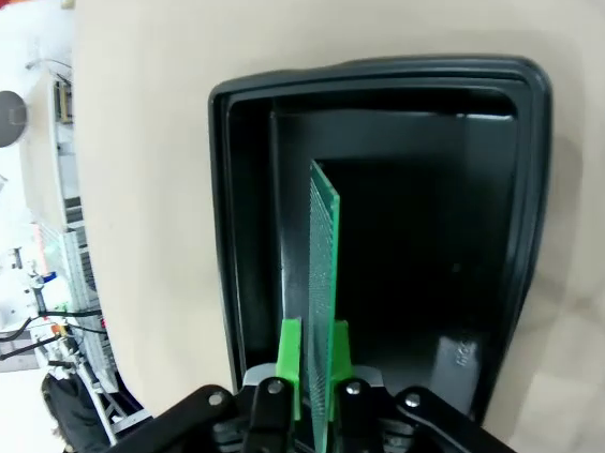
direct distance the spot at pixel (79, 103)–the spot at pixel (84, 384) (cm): 144
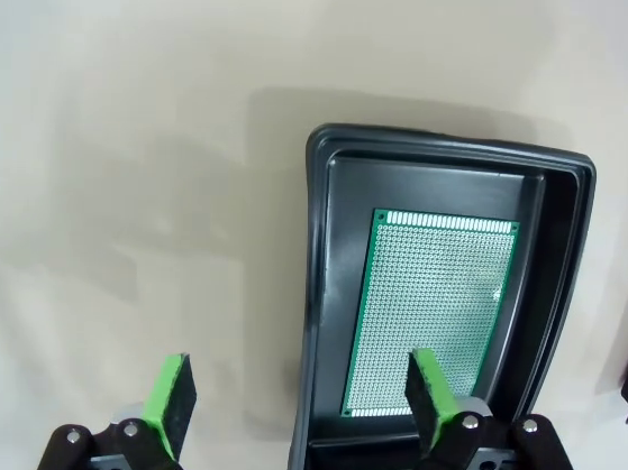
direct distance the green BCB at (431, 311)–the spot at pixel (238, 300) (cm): 10
